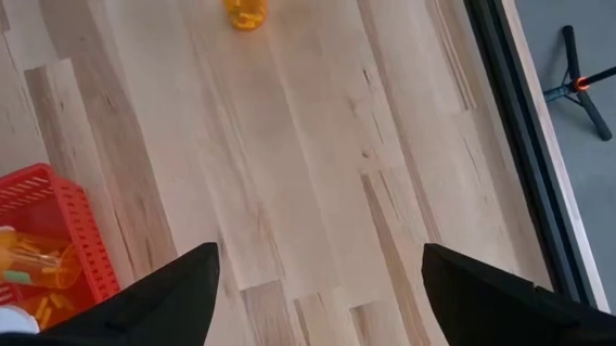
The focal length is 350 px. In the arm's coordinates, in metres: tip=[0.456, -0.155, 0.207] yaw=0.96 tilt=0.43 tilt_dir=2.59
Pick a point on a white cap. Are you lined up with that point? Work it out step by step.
White cap: pixel (5, 319)
Going straight down, the gripper lands at: (309, 233)
Gap right in the image ≈ -0.218 m
Gap up in the image ≈ -0.060 m
Image right, in the arm's axes = (cos(yaw), sin(yaw)) = (cos(0.96), sin(0.96)) = (0.574, 0.819)
Image up, in the arm's axes = (-sin(yaw), cos(yaw)) = (-0.819, 0.574)
Move = gap right * image right + gap up * image up = -0.218 * (0.574, 0.819) + (-0.060) * (-0.819, 0.574) = (-0.076, -0.213) m
Target = tip + move = (0.456, -0.155) + (-0.076, -0.213) = (0.380, -0.368) m
Length of the move = sqrt((-0.076)^2 + (-0.213)^2) = 0.226 m
Lined up (within 0.02 m)? 0.226 >= 0.02, so no
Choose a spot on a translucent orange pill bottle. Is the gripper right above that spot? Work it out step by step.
Translucent orange pill bottle: pixel (251, 16)
Going straight down, the gripper lands at: (309, 233)
Gap right in the image ≈ -0.051 m
Gap up in the image ≈ 0.188 m
Image right, in the arm's axes = (cos(yaw), sin(yaw)) = (cos(0.96), sin(0.96)) = (0.574, 0.819)
Image up, in the arm's axes = (-sin(yaw), cos(yaw)) = (-0.819, 0.574)
Move = gap right * image right + gap up * image up = -0.051 * (0.574, 0.819) + 0.188 * (-0.819, 0.574) = (-0.183, 0.066) m
Target = tip + move = (0.456, -0.155) + (-0.183, 0.066) = (0.273, -0.089) m
Length of the move = sqrt((-0.183)^2 + 0.066^2) = 0.195 m
Lined up (within 0.02 m)? 0.195 >= 0.02, so no
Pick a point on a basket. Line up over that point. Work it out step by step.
Basket: pixel (31, 201)
Going straight down, the gripper lands at: (309, 233)
Gap right in the image ≈ -0.246 m
Gap up in the image ≈ 0.028 m
Image right, in the arm's axes = (cos(yaw), sin(yaw)) = (cos(0.96), sin(0.96)) = (0.574, 0.819)
Image up, in the arm's axes = (-sin(yaw), cos(yaw)) = (-0.819, 0.574)
Move = gap right * image right + gap up * image up = -0.246 * (0.574, 0.819) + 0.028 * (-0.819, 0.574) = (-0.164, -0.185) m
Target = tip + move = (0.456, -0.155) + (-0.164, -0.185) = (0.292, -0.340) m
Length of the move = sqrt((-0.164)^2 + (-0.185)^2) = 0.247 m
Lined up to begin with (within 0.02 m)? 0.247 >= 0.02, so no
